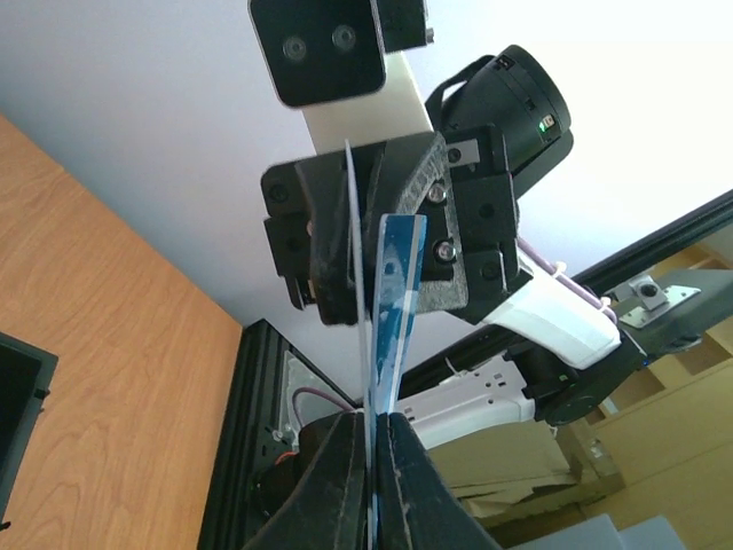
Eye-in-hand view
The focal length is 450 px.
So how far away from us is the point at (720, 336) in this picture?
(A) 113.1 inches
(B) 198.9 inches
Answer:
A
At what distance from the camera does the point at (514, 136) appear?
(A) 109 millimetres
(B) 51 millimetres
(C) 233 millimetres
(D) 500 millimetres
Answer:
C
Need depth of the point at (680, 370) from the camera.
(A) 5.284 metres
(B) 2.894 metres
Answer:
B
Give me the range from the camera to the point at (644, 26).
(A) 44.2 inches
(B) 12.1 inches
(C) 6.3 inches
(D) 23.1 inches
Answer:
D
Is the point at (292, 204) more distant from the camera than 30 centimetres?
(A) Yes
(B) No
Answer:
B
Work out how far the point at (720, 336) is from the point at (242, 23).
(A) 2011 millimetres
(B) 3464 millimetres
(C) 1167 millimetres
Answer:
B
